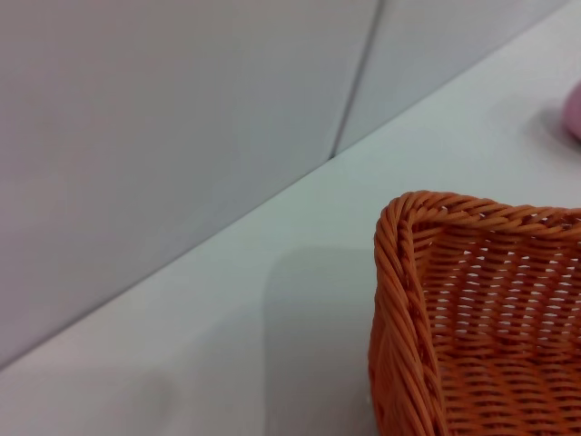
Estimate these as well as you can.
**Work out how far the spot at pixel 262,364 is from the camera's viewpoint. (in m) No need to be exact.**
About 0.31 m.

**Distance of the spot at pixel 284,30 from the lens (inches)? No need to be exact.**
About 10 in.

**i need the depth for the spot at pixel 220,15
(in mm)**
About 227 mm.

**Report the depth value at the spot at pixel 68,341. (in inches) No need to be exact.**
About 12 in.

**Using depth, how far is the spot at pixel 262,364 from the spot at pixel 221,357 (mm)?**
About 24 mm.

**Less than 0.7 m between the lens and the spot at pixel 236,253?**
Yes.

